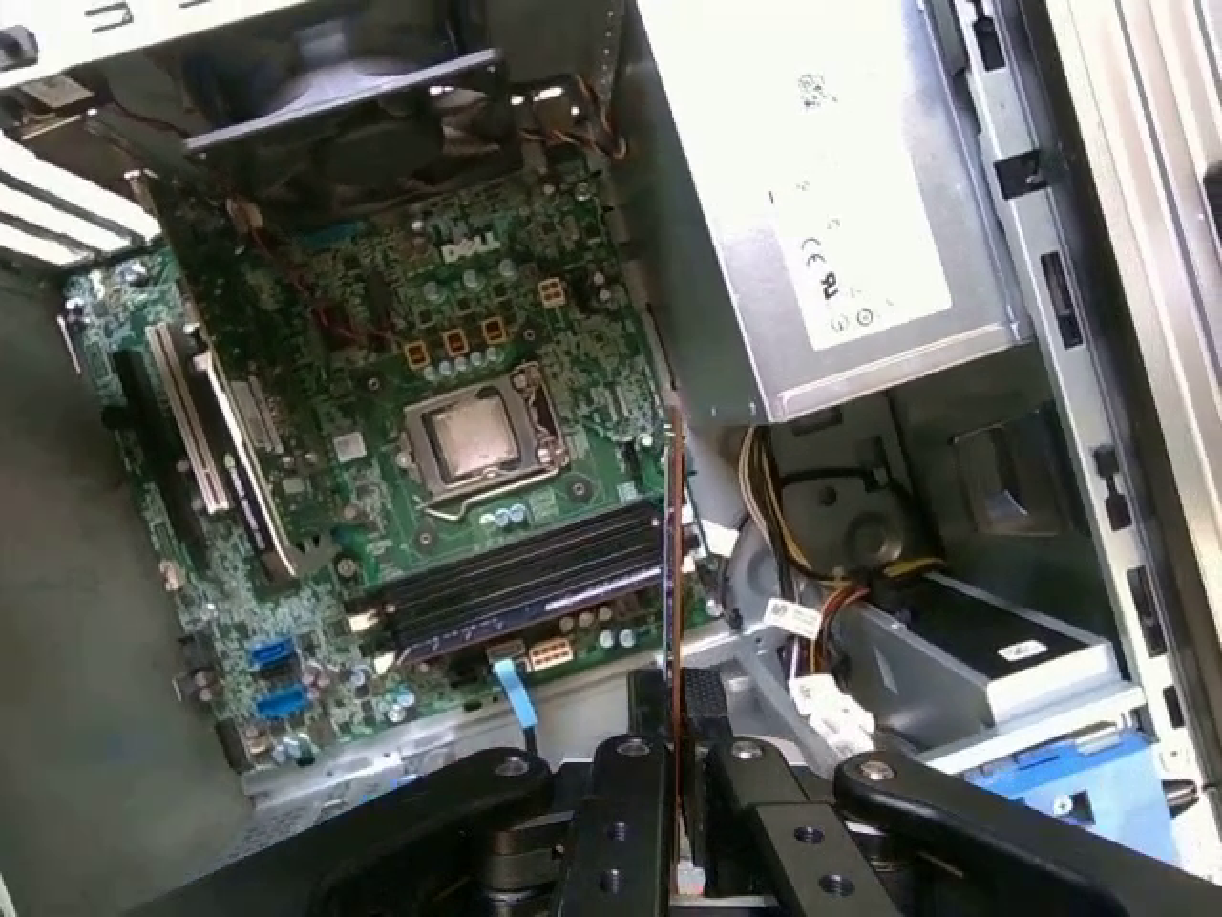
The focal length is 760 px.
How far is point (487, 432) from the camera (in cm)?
34.7
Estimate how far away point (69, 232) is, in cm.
30.3
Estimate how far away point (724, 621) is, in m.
0.370
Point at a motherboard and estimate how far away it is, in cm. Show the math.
Pixel: (388, 425)
Endpoints: (138, 502), (649, 347)
Span in pixels = √((649 - 138)² + (502 - 347)²) = 534 px
True span ≈ 24.7 cm
Depth = focal length × true span / span in pixels = 760 × 24.7 / 534 = 35.2 cm
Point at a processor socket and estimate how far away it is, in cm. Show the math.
Pixel: (485, 440)
Endpoints: (415, 469), (554, 418)
Span in pixels = √((554 - 415)² + (469 - 418)²) = 148 px
True span ≈ 6.8 cm
Depth = focal length × true span / span in pixels = 760 × 6.8 / 148 = 34.9 cm
